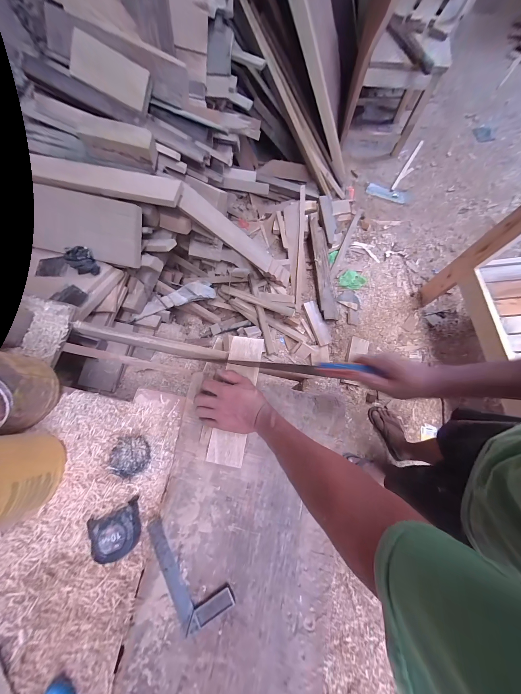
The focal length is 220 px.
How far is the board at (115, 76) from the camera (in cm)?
69.3
